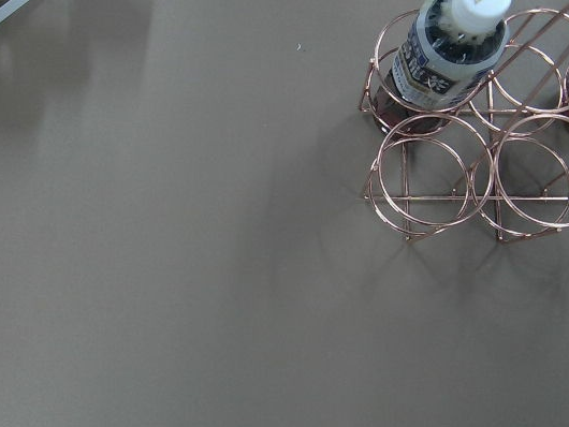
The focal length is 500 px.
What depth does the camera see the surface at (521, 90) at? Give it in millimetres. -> 489 mm
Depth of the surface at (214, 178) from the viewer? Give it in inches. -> 19.2 in
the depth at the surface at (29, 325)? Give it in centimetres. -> 47.2 cm
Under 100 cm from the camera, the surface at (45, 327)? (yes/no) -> yes
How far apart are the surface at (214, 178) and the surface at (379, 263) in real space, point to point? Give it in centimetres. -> 17.8 cm
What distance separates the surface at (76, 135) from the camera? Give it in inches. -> 19.8 in
